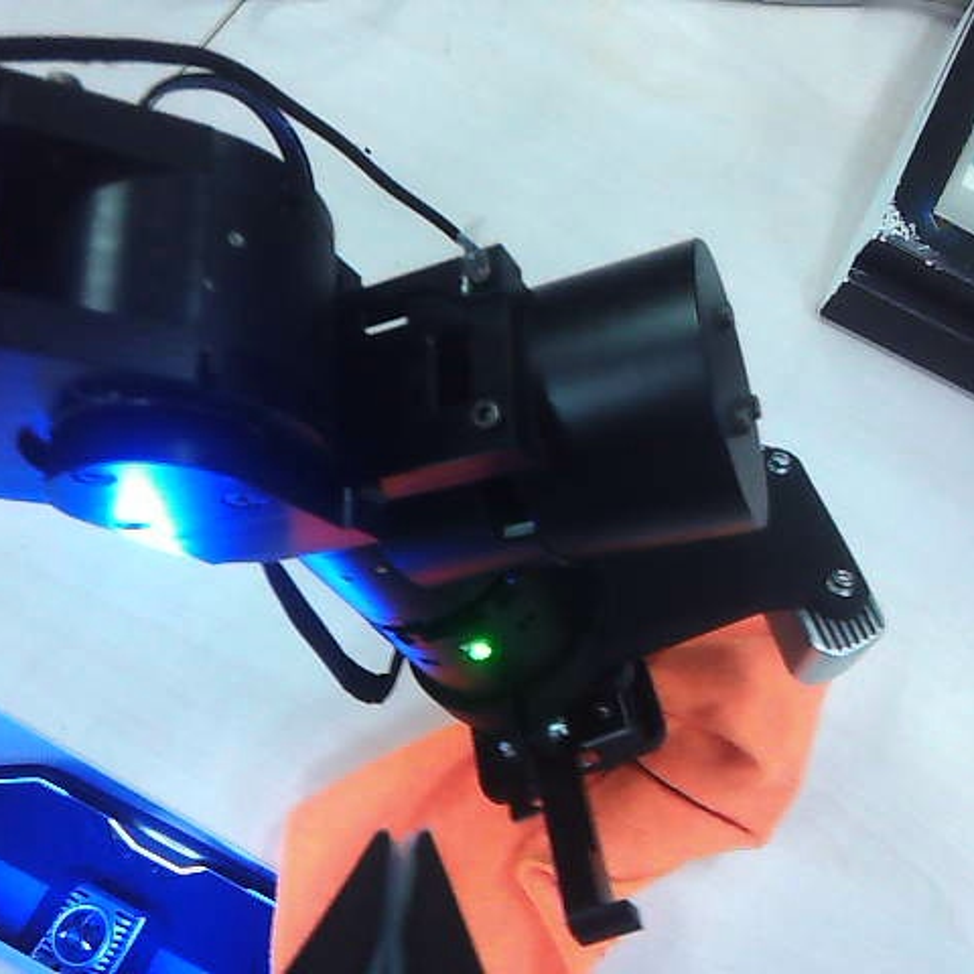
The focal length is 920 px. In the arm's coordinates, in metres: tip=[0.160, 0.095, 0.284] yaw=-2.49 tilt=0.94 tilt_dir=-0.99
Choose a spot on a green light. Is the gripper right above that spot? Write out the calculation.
Green light: pixel (477, 650)
Where the gripper would land: (403, 856)
Gap right in the image: about 0.017 m
Gap up in the image: about 0.047 m
Image right, in the arm's axes = (cos(yaw), sin(yaw)) = (cos(-2.49), sin(-2.49)) = (-0.795, -0.606)
Image up, in the arm's axes = (-sin(yaw), cos(yaw)) = (0.606, -0.795)
Move = gap right * image right + gap up * image up = 0.017 * (-0.795, -0.606) + 0.047 * (0.606, -0.795) = (0.015, -0.048) m
Target = tip + move = (0.160, 0.095) + (0.015, -0.048) = (0.175, 0.047) m
Distance to move = sqrt(0.015^2 + (-0.048)^2) = 0.050 m
Lined up (within 0.02 m)? 0.050 >= 0.02, so no
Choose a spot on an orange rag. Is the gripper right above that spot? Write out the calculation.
Orange rag: pixel (711, 792)
Where the gripper would land: (403, 856)
Gap right in the image: about 0.106 m
Gap up in the image: about 0.022 m
Image right, in the arm's axes = (cos(yaw), sin(yaw)) = (cos(-2.49), sin(-2.49)) = (-0.795, -0.606)
Image up, in the arm's axes = (-sin(yaw), cos(yaw)) = (0.606, -0.795)
Move = gap right * image right + gap up * image up = 0.106 * (-0.795, -0.606) + 0.022 * (0.606, -0.795) = (-0.071, -0.082) m
Target = tip + move = (0.160, 0.095) + (-0.071, -0.082) = (0.089, 0.013) m
Distance to move = sqrt((-0.071)^2 + (-0.082)^2) = 0.108 m
Lined up (within 0.02 m)? 0.108 >= 0.02, so no
